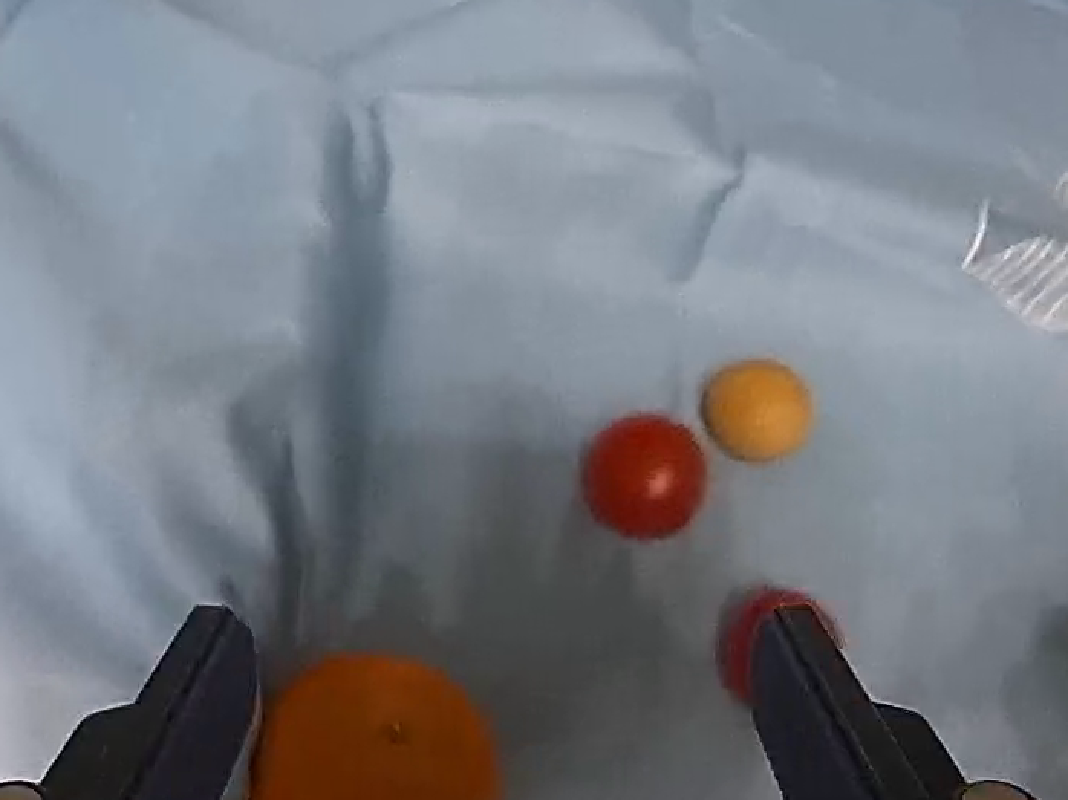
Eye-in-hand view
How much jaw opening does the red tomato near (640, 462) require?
1 inch

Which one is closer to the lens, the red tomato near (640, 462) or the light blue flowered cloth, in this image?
the red tomato

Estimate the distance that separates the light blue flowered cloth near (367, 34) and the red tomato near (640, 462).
7 inches

